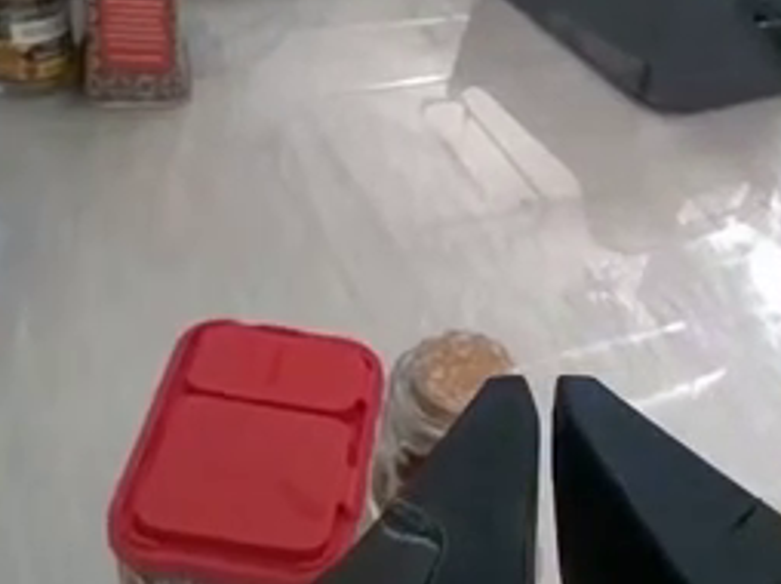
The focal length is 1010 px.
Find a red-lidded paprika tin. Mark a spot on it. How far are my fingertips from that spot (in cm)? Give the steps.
Where the fingertips would meet: at (568, 433), depth ≈ 10.9 cm
Red-lidded paprika tin: at (244, 465), depth ≈ 20.6 cm
Ahead = object depth − fingertip depth = 20.6 − 10.9 = 9.7 cm
Right of the fingertips ≈ -5.7 cm
Down from the fingertips ≈ 2.3 cm
Total distance = √(ahead² + right² + down²) = √(9.7² + (-5.7)² + 2.3²) = 11.5 cm
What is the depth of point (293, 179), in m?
0.426
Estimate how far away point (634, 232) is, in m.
0.437
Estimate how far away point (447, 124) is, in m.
0.481
